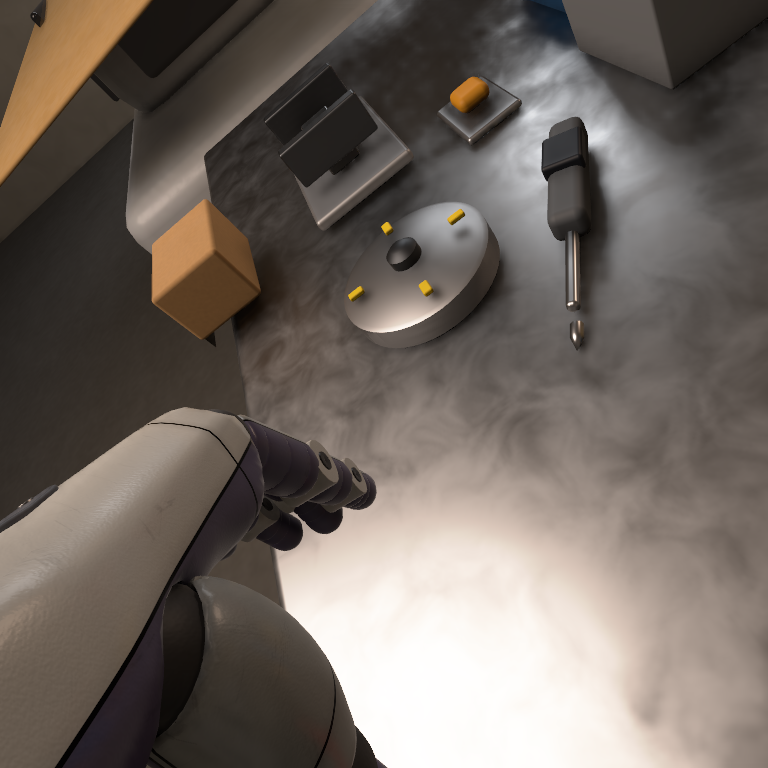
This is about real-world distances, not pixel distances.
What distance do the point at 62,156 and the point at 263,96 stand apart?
5.822m

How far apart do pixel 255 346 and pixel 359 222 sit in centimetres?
21.8

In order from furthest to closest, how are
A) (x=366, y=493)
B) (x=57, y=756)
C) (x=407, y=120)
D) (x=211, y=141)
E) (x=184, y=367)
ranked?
(x=184, y=367)
(x=211, y=141)
(x=407, y=120)
(x=366, y=493)
(x=57, y=756)

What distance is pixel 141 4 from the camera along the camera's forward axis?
123.9 centimetres

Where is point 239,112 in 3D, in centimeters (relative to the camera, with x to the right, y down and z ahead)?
(-40.7, -76.4, 163.9)

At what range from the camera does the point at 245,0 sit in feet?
6.731

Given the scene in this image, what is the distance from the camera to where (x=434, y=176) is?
2.449 ft

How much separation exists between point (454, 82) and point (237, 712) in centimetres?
91.5

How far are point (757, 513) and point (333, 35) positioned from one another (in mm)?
1620

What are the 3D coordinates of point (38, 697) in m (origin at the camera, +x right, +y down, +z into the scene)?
(-0.039, 0.035, 0.065)

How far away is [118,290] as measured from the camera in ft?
12.055

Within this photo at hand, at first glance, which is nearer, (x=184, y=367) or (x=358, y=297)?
(x=358, y=297)

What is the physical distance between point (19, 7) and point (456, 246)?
6770 mm

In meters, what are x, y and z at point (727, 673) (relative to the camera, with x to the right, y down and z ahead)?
(0.188, 0.158, 0.319)

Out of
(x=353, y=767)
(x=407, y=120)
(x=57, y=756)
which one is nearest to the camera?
(x=57, y=756)

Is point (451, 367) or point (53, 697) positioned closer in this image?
point (53, 697)

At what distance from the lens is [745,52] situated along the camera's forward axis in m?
0.559

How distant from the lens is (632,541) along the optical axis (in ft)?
1.253

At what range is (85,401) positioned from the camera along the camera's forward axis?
3.062 m

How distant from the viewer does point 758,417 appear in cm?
37.9

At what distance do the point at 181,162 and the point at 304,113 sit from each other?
94.5 cm

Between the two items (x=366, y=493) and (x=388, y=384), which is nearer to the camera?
(x=366, y=493)

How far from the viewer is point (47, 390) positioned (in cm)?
344.1
